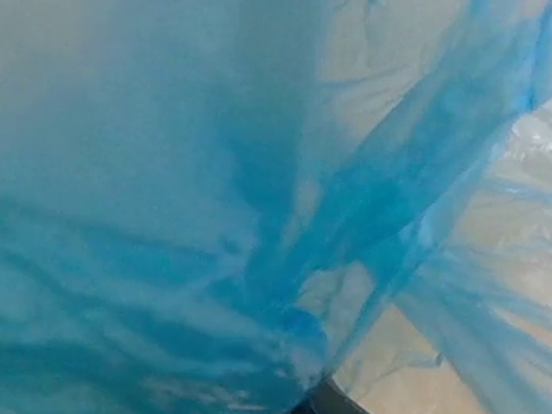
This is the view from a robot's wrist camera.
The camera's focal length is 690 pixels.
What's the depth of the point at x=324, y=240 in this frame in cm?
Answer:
Approx. 16.4 centimetres.
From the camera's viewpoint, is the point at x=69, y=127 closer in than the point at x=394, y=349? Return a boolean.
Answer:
True
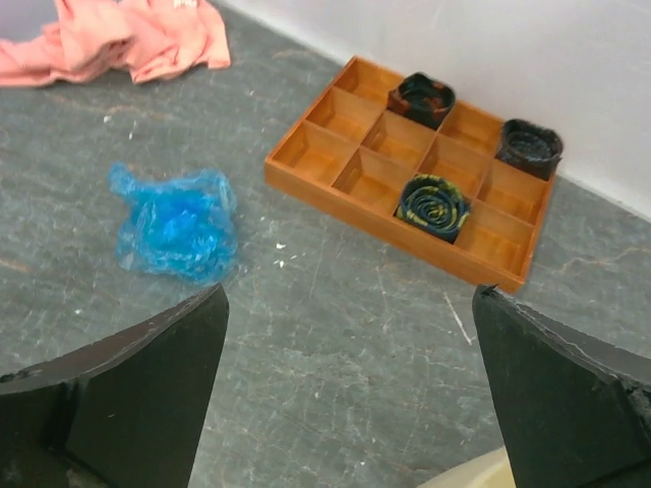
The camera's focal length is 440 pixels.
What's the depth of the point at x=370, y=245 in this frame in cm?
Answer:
Approx. 55.5 centimetres.
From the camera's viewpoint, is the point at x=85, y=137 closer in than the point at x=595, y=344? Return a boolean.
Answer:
False
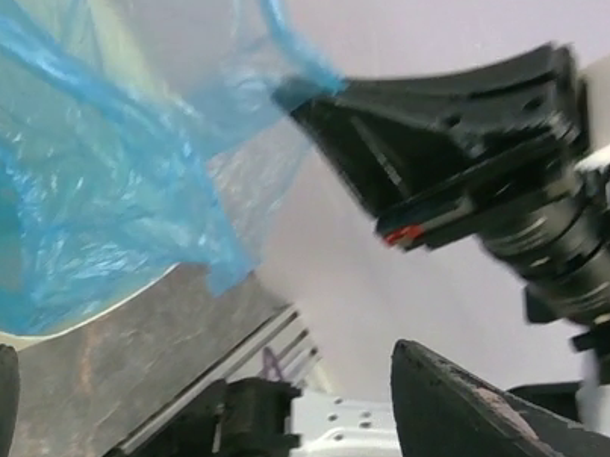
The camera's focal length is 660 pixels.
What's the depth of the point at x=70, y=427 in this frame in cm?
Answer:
Approx. 56.6 centimetres.
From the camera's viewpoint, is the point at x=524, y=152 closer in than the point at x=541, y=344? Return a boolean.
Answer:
True
